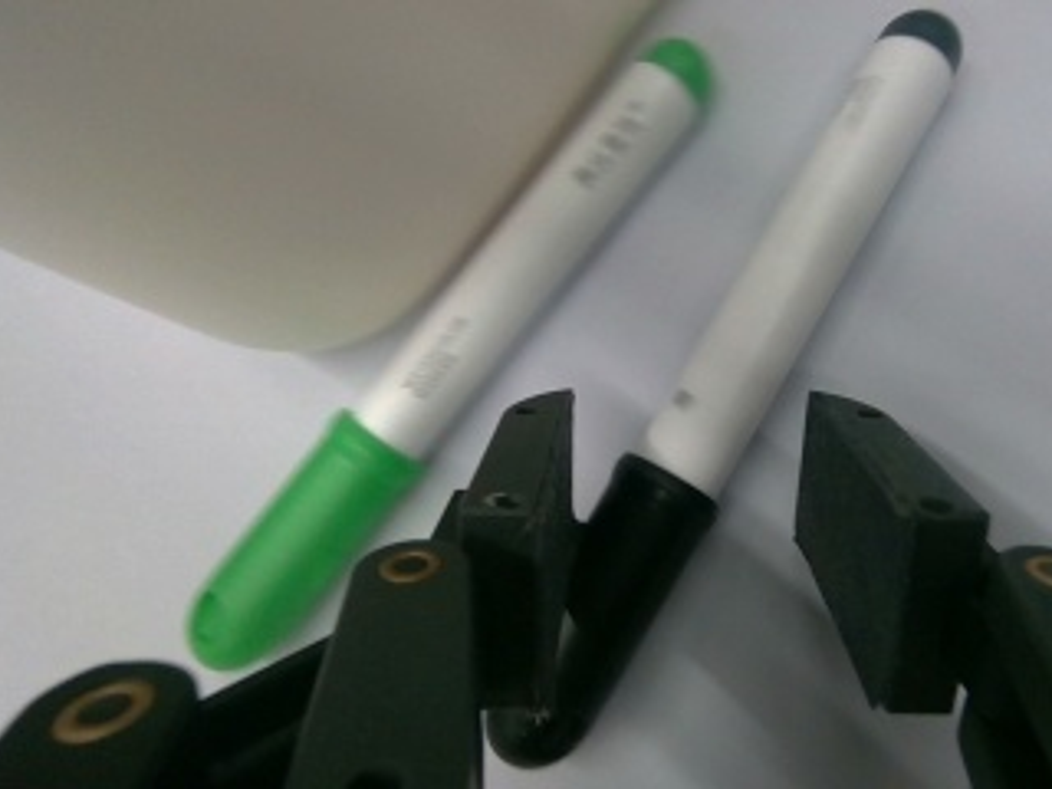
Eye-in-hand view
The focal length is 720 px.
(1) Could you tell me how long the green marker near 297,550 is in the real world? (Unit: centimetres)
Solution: 13.6 cm
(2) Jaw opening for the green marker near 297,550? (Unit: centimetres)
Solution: 1.4 cm
